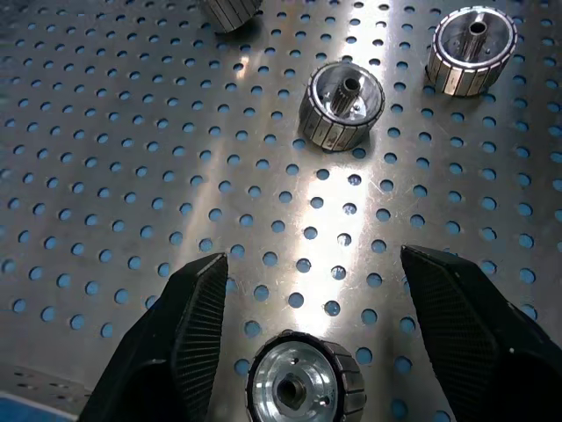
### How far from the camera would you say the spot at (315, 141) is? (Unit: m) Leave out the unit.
0.17

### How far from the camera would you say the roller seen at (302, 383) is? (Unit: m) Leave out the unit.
0.11

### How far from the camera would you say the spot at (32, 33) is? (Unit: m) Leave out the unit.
0.23

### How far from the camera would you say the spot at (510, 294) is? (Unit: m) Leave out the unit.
0.14

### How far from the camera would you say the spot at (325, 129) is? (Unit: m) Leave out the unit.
0.16

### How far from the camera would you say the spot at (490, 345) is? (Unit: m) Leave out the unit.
0.06

